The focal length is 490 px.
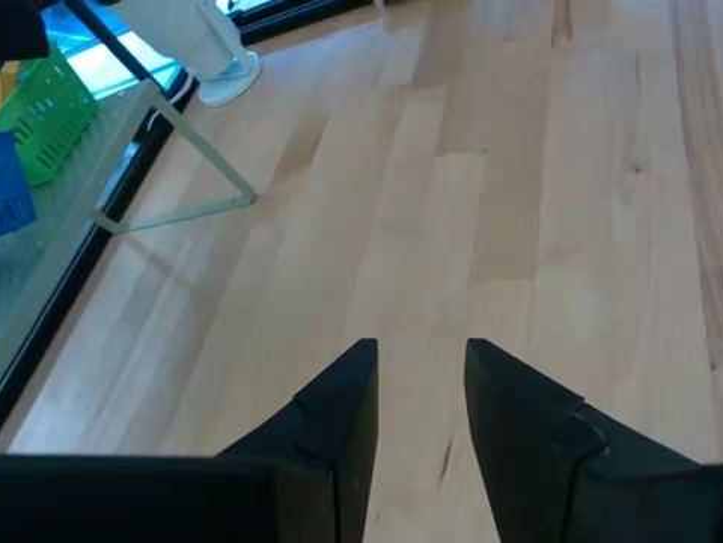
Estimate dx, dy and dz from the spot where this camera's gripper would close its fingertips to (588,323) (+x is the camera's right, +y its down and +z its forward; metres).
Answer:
(0.125, 0.012, 0.184)

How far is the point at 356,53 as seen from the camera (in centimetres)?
59.6

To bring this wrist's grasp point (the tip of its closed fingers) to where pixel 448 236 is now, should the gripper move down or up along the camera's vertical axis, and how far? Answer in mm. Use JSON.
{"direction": "up", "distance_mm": 48}

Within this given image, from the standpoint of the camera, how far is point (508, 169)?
387mm

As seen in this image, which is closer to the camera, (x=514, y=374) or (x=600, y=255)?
(x=514, y=374)

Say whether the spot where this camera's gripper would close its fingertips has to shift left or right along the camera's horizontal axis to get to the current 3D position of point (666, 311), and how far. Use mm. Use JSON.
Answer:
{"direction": "right", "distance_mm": 164}

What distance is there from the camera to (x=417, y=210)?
1.340 feet

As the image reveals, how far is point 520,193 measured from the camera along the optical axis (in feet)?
1.213

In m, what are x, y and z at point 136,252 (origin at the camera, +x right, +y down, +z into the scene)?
(-0.262, -0.022, 0.574)

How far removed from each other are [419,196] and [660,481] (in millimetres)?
383

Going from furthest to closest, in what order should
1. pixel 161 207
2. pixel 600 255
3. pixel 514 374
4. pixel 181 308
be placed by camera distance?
pixel 161 207 > pixel 181 308 > pixel 600 255 > pixel 514 374

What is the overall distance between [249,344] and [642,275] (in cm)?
29.8

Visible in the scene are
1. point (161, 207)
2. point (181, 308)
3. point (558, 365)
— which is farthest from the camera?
point (161, 207)

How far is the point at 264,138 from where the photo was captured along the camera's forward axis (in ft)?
1.916

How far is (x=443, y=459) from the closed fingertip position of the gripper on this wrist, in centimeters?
20.5

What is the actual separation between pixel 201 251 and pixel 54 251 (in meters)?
0.192

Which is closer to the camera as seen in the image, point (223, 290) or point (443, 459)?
point (443, 459)

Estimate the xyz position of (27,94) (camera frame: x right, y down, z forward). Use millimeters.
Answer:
(-248, -132, 367)

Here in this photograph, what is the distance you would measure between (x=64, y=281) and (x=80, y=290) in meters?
0.021

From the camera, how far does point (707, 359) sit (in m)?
0.253

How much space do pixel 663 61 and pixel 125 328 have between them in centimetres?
54.6

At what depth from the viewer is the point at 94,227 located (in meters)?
0.619

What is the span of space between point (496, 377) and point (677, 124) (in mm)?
348

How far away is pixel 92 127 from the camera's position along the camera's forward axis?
1.350 feet

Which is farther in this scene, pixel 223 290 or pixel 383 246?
pixel 223 290

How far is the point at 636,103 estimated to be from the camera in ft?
1.202

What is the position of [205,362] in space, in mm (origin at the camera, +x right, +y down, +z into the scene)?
(-135, 79, 424)
